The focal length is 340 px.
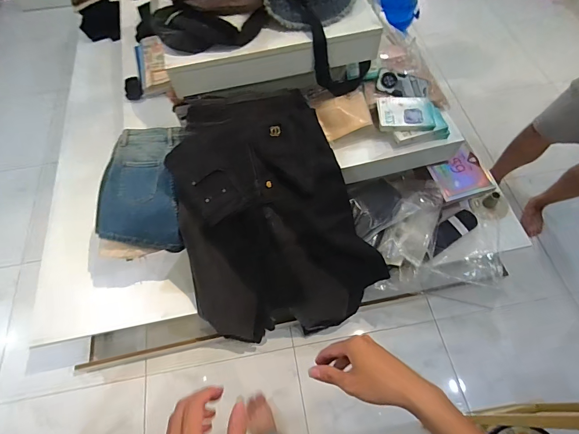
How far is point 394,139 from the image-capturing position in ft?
3.58

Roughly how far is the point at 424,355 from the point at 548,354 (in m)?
0.46

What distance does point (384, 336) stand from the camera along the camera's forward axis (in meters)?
1.45

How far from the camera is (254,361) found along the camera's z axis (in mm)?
1392

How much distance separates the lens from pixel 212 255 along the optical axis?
3.426ft

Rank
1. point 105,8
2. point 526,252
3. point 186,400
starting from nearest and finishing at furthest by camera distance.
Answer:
point 186,400 < point 526,252 < point 105,8

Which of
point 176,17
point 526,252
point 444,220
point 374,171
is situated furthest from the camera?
point 526,252

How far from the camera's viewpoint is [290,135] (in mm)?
1014

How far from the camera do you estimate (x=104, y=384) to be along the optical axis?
53.75 inches

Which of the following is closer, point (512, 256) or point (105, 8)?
point (512, 256)

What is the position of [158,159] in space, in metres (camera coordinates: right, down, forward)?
(-0.396, -0.174, 1.041)

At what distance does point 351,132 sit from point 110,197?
29.90 inches

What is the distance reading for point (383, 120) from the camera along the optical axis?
108.7 centimetres

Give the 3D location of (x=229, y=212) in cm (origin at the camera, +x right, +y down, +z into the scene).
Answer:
(-16.7, -1.3, 95.6)

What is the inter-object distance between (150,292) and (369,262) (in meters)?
0.77

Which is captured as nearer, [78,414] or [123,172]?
[123,172]

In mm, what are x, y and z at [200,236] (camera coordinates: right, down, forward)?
(-258, 55, 1001)

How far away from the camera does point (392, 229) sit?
1193mm

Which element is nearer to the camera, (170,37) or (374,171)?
(170,37)

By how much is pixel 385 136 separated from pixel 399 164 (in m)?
0.14

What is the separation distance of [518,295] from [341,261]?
2.748ft

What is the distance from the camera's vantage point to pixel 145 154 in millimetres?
1049

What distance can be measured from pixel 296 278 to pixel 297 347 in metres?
0.40
